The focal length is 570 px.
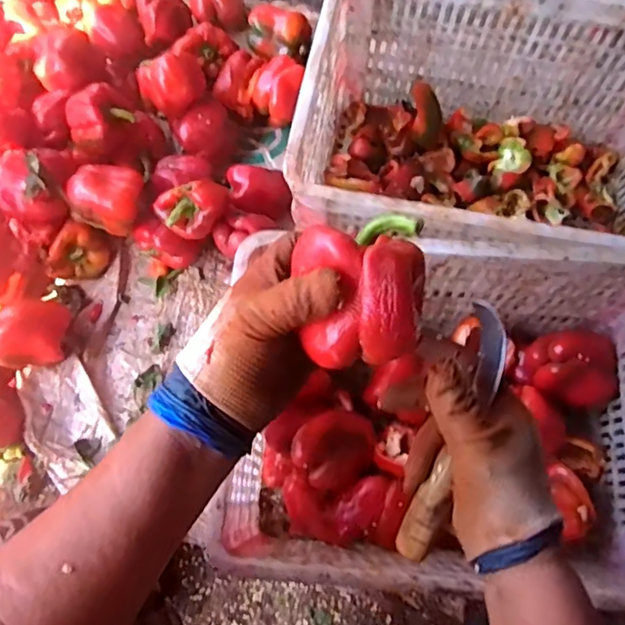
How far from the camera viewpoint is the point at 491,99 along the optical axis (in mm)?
930

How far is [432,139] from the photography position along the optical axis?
37.40 inches

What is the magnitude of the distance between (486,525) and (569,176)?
0.756 m

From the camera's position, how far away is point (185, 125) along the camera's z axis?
3.014 ft

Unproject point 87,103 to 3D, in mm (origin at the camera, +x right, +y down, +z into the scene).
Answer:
(-329, -306, 841)

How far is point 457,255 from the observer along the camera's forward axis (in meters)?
0.634

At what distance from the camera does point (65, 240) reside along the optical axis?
33.63 inches

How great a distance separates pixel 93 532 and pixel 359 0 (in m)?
0.752

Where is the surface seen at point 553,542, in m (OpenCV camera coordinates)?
(0.139, 0.133, 0.328)

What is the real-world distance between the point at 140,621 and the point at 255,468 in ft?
1.258

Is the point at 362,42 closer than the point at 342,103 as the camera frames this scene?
Yes

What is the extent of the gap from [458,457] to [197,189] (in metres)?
0.585

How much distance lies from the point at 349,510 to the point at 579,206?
23.36 inches

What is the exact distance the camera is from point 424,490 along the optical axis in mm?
380

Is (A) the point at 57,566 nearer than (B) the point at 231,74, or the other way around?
(A) the point at 57,566

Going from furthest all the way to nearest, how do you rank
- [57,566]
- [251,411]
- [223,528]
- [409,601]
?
[409,601], [223,528], [251,411], [57,566]

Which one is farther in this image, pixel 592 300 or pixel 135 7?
pixel 135 7

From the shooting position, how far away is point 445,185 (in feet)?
3.060

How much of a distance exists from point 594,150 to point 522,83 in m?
0.165

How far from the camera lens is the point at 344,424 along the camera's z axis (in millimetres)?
716

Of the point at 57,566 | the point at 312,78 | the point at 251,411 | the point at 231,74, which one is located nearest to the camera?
the point at 57,566

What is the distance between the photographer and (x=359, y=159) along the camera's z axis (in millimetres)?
927

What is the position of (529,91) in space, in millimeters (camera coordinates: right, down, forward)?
(337, -343, 898)
